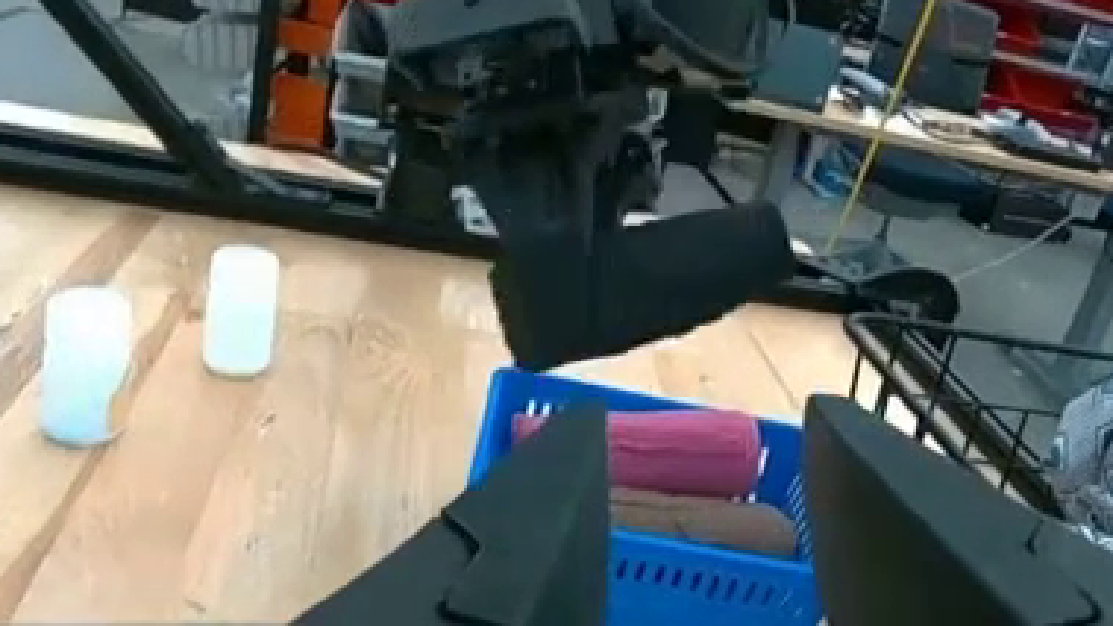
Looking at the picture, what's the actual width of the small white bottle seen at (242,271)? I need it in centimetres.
About 3.4cm

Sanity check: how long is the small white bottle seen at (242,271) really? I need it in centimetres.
About 6.8cm

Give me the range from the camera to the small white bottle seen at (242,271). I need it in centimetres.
About 47.6cm

